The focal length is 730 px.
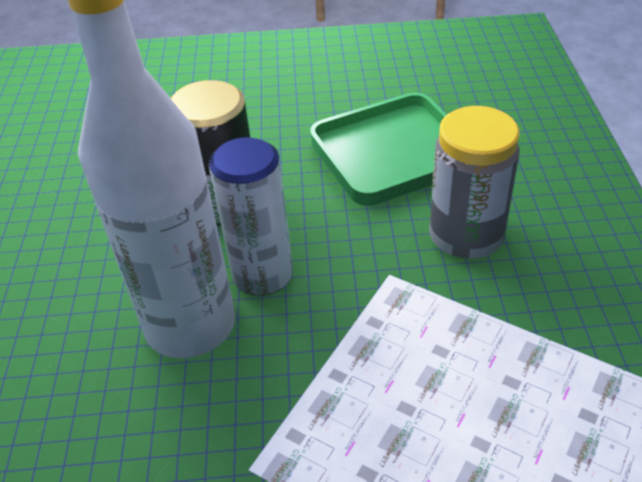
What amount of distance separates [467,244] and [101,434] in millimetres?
330

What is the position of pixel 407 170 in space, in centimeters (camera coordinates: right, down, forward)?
(8.7, -7.1, 73.1)

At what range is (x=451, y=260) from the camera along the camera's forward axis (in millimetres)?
646

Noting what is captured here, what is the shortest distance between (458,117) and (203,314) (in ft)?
0.842

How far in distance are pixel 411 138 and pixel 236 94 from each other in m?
0.218

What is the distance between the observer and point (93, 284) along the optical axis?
2.131 ft

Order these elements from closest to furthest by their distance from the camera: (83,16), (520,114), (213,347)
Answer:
1. (83,16)
2. (213,347)
3. (520,114)

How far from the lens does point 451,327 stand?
594mm

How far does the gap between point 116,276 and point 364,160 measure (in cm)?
26.9

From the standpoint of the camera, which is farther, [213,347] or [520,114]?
[520,114]

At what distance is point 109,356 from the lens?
0.594 meters

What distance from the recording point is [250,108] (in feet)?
2.709

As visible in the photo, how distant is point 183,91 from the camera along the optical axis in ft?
2.090

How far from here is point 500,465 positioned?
507mm

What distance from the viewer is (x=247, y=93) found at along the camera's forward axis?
0.847 metres

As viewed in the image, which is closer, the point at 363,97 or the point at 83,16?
the point at 83,16

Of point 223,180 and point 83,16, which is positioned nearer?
point 83,16

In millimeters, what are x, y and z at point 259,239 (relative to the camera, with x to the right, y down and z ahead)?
(-48, -1, 577)

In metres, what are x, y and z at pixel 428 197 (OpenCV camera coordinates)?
(0.104, -0.042, 0.706)

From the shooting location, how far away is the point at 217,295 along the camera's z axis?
56.3 cm

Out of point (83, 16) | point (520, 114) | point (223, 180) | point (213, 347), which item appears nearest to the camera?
point (83, 16)

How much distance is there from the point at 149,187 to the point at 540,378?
1.056 ft

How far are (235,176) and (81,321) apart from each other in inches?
7.80
